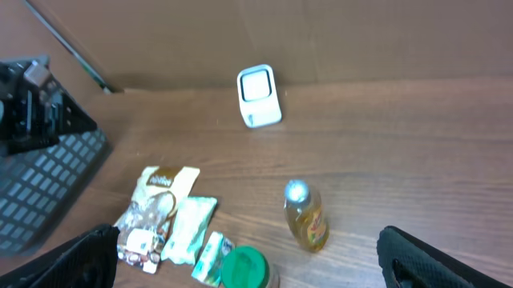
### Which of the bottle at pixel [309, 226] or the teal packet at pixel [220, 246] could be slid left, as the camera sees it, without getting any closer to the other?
the teal packet

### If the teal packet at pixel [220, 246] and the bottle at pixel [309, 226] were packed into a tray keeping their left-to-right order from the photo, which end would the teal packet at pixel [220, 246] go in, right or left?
left

